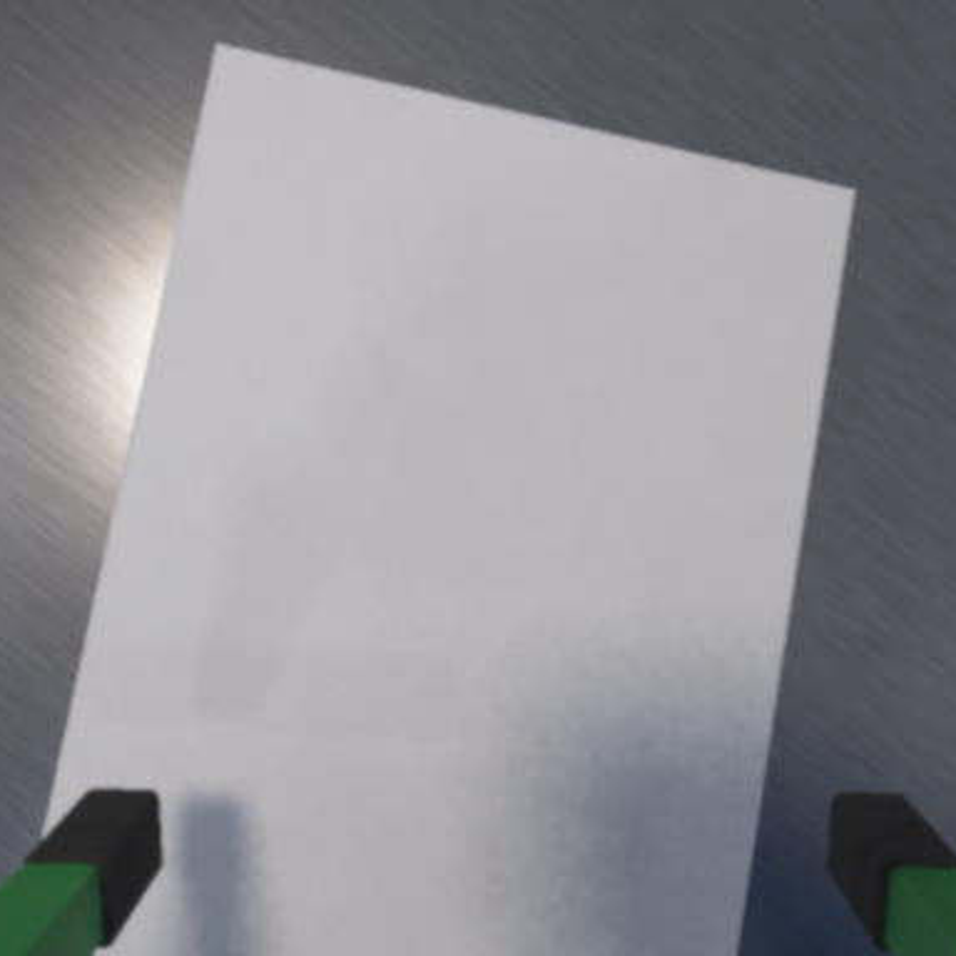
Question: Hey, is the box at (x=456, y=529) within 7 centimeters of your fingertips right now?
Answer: yes

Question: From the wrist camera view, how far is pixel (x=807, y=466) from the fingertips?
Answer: 7.6 centimeters away.

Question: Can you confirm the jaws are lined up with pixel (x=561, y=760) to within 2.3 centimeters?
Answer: yes

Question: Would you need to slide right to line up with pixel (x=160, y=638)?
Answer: no

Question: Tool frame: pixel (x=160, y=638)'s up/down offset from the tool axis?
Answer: Move 1.5 centimeters up.

